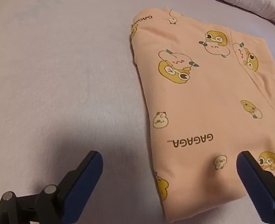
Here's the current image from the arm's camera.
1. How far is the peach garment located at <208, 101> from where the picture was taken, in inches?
5.8
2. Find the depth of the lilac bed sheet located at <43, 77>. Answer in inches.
6.4
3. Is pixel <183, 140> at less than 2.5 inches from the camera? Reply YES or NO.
NO
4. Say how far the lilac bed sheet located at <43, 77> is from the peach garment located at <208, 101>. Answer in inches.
6.5
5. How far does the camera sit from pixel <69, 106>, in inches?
6.1
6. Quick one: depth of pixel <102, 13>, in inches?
9.1
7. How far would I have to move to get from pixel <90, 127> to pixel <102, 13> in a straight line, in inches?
7.1
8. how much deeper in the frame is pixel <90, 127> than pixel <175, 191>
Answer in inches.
1.1
